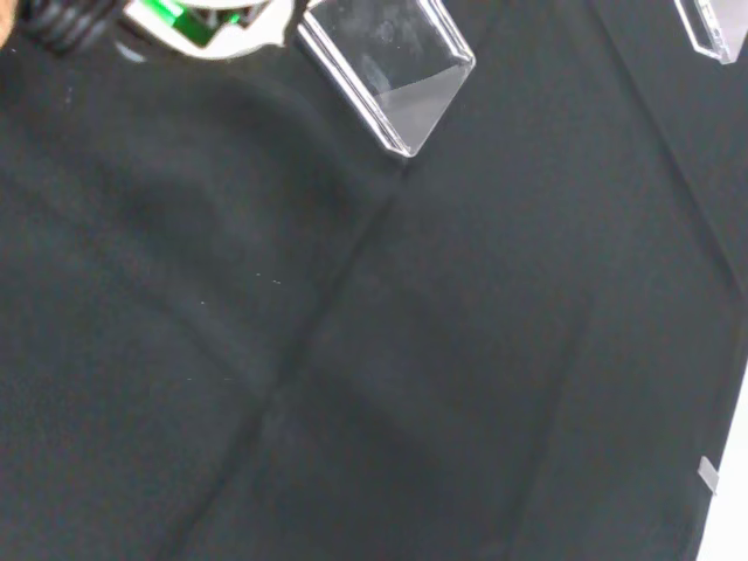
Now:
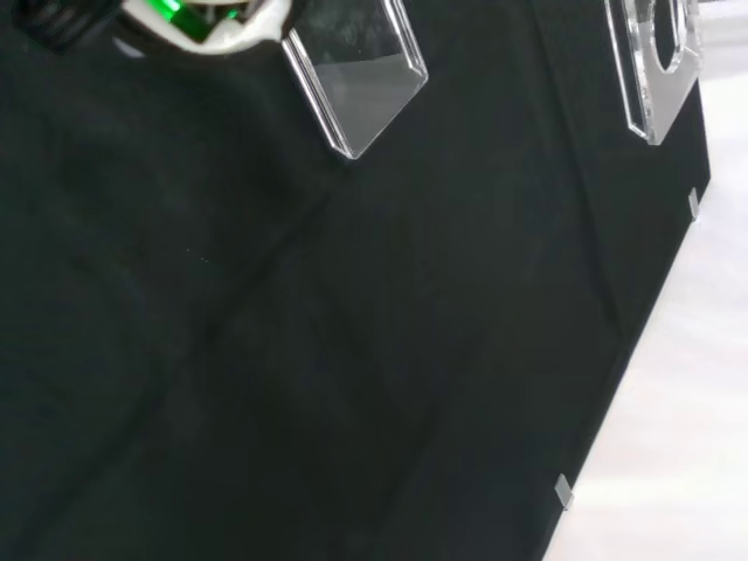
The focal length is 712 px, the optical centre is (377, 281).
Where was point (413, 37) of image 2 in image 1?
[452, 23]
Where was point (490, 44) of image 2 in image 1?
[536, 16]
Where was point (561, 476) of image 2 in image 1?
[703, 459]
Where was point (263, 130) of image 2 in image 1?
[314, 143]
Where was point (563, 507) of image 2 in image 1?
[712, 492]
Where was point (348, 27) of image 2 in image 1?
[383, 25]
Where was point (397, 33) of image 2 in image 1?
[435, 22]
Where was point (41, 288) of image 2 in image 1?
[121, 332]
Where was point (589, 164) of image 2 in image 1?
[669, 121]
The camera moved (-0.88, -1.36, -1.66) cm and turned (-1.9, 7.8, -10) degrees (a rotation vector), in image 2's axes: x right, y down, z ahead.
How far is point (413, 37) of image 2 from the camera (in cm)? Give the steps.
In image 1: (452, 23)
Lens distortion: small
With the camera's turn undone = (452, 23) rotated by (1.9, -7.8, 10) degrees = (401, 7)
Disparity in y = 7 − 37 = -30 px
Pixels from centre = 7 − 281 = -274 px
Depth = (focal length × move down − pixels from centre × move ahead) / disparity = (712 × (-1.36) − (-274) × (-1.66)) / (-30) = (-968.32 − 454.84) / (-30) = -1423.16 / (-30) = 47.4 cm
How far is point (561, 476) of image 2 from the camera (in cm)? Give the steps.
In image 1: (703, 459)
Lens distortion: small
With the camera's turn undone = (703, 459) rotated by (1.9, -7.8, 10) degrees = (559, 469)
Disparity in y = 469 − 476 = -7 px, too small to triangulate
Depth ≈ 72.8 cm
